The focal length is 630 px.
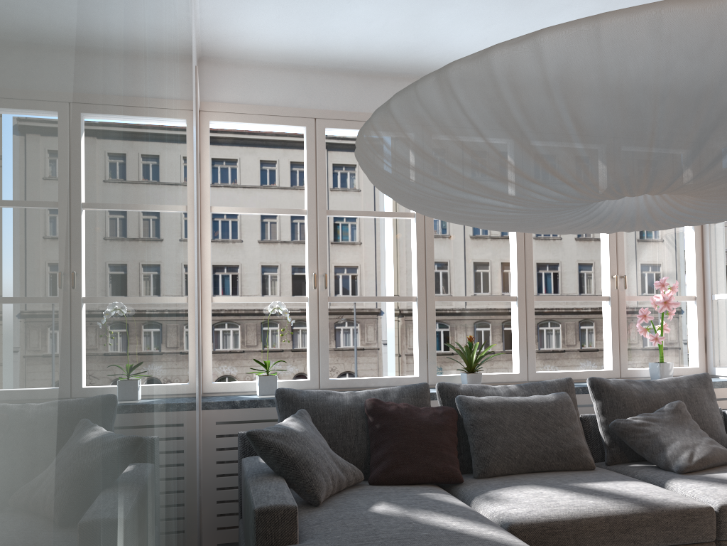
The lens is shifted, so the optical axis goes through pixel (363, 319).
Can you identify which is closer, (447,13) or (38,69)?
(38,69)

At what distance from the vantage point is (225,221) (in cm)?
5988

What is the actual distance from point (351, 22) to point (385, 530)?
2551 mm

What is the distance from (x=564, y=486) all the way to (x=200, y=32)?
2963mm

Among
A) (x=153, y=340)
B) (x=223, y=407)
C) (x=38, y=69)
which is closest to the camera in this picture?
(x=38, y=69)

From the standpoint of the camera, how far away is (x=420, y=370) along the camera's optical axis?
394 centimetres

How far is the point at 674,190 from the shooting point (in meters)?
1.40

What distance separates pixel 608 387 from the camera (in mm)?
3555

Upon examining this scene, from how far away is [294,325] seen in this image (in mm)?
59046

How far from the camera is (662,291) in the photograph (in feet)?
13.8

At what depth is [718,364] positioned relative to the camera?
15.4m

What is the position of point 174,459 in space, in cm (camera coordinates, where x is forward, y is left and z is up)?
(124, 37, -27)

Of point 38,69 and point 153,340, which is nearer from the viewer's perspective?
point 38,69

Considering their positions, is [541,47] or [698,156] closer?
[541,47]

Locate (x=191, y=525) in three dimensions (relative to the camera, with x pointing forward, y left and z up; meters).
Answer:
(2.05, 0.56, -0.67)

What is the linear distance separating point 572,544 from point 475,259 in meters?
52.2

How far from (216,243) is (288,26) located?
2302 inches

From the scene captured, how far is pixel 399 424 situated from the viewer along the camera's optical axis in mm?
3074

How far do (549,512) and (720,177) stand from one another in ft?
5.32

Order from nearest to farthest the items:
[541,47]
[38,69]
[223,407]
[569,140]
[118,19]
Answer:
[38,69] < [118,19] < [541,47] < [569,140] < [223,407]

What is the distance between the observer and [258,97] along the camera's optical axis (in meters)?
3.76

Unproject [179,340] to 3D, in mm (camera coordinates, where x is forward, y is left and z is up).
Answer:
(1492, 436, -47)

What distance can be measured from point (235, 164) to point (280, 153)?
4493 mm
